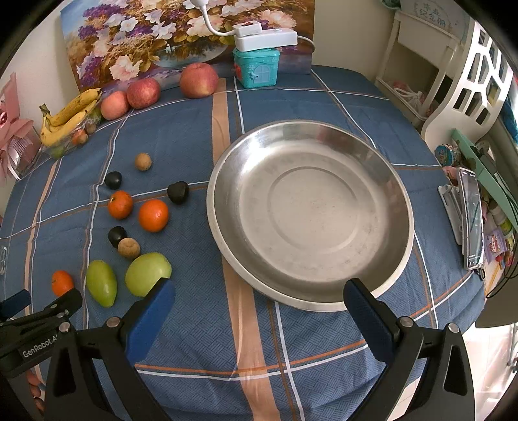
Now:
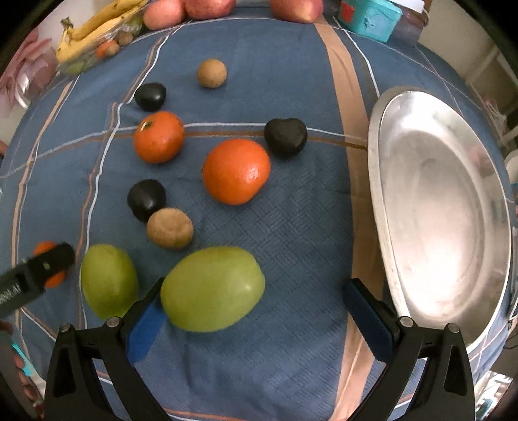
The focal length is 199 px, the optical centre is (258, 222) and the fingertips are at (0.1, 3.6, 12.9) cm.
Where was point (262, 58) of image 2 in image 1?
[170, 142]
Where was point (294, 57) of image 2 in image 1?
[188, 135]
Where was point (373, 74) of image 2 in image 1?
[243, 126]
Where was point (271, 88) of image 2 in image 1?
[174, 163]
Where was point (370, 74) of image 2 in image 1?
[241, 127]
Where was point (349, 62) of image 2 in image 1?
[226, 124]
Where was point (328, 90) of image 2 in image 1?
[208, 152]
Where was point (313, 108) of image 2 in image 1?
[197, 169]
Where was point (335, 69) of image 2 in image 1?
[214, 134]
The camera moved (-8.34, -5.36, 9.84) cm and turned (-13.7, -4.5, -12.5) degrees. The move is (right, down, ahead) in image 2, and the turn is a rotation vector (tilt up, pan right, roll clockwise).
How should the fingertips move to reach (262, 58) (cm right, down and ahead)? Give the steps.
Match in image 1: (170, 142)
Lens distortion: too large to triangulate
Depth ≈ 14.7 cm
Right of the camera ≈ 0.4 cm
Down from the camera ≈ -16.2 cm
Offset = (right, down, depth) − fingertips = (0.4, -16.2, 14.7) − (0.1, 3.6, 12.9) = (0.3, -19.8, 1.8) cm
If I closed now, would that point be between the fingertips? no
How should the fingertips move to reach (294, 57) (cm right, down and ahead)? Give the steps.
Match in image 1: (188, 135)
Lens distortion: too large to triangulate
Depth ≈ 14.5 cm
Right of the camera ≈ 3.6 cm
Down from the camera ≈ -16.4 cm
Offset = (right, down, depth) − fingertips = (3.6, -16.4, 14.5) − (0.1, 3.6, 12.9) = (3.5, -20.0, 1.6) cm
If I closed now, would that point be between the fingertips? no
